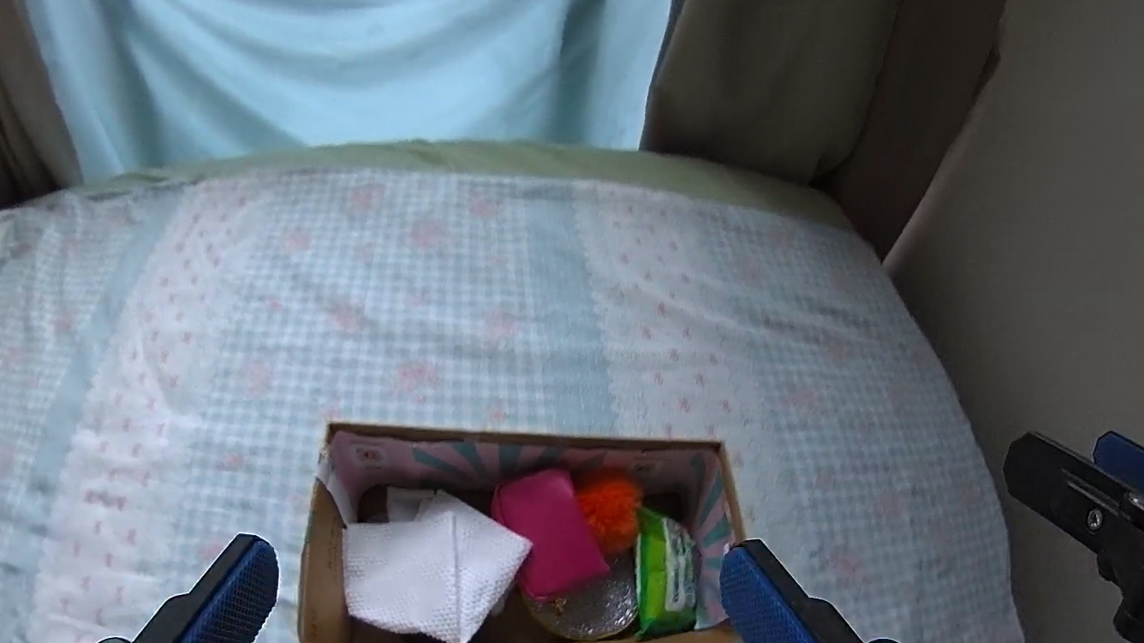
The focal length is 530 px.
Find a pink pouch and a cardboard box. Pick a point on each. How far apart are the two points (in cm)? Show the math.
Pink pouch: pixel (536, 507), depth ≈ 38.9 cm
Cardboard box: pixel (365, 460), depth ≈ 40.9 cm
Gap across the image ≈ 13.8 cm
Depth gap = 40.9 - 38.9 = 2.0 cm
Straight-line distance = √(gap across the image² + depth gap²) = √(13.8² + 2.0²) = 13.9 cm
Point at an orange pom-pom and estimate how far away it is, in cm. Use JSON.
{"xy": [608, 495], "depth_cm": 39.3}
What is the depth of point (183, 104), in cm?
79.8
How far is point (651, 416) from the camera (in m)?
0.514
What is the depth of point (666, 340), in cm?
56.5
